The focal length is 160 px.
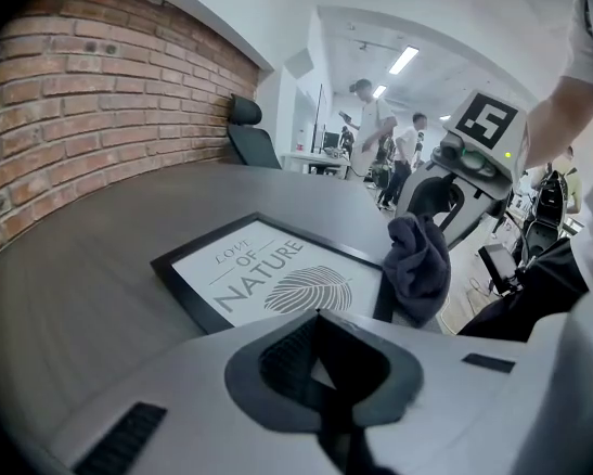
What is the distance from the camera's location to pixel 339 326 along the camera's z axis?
3.21 inches

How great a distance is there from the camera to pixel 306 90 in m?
1.57

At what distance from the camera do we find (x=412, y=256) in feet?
0.40

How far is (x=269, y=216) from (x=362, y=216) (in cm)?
17.6

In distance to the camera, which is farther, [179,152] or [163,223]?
[179,152]

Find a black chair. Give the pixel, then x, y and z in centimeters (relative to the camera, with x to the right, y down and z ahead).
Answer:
[248,131], at (-30.8, -65.0, 89.8)

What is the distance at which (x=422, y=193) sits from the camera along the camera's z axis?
0.16 m

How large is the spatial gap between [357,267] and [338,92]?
5077 mm

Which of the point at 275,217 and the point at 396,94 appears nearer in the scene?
the point at 275,217

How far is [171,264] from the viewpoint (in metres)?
0.14

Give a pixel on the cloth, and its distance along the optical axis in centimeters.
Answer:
(416, 266), 12.0 centimeters

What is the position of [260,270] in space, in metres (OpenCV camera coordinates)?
(-0.034, 0.031, 0.152)

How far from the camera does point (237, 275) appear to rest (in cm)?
14.2

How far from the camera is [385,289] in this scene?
14.2 centimetres

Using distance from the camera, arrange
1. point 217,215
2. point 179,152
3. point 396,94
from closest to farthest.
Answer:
1. point 217,215
2. point 179,152
3. point 396,94

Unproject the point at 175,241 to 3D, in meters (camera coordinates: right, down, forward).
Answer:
(-0.152, 0.006, 0.183)

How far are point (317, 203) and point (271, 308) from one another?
25.7cm

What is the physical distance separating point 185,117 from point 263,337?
2.978ft

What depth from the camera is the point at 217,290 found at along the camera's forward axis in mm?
126
